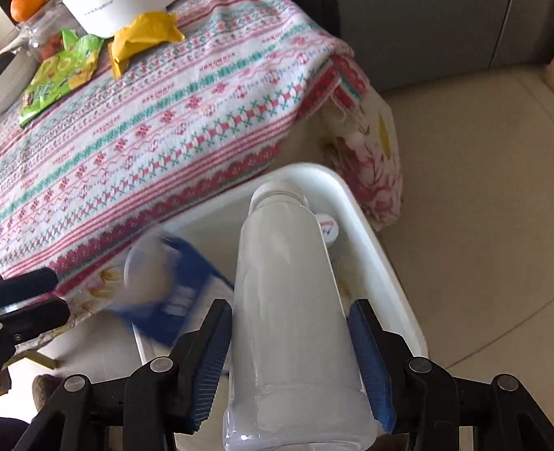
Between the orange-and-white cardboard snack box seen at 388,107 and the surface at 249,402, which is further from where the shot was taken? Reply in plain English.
I can't see the orange-and-white cardboard snack box here.
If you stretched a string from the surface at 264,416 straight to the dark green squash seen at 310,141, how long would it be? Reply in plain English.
I can't tell, because I don't see any dark green squash.
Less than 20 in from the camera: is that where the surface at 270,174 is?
Yes.
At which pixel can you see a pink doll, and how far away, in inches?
I can't answer that: there isn't a pink doll in the photo.
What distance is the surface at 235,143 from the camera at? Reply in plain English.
Approximately 8.6 in.
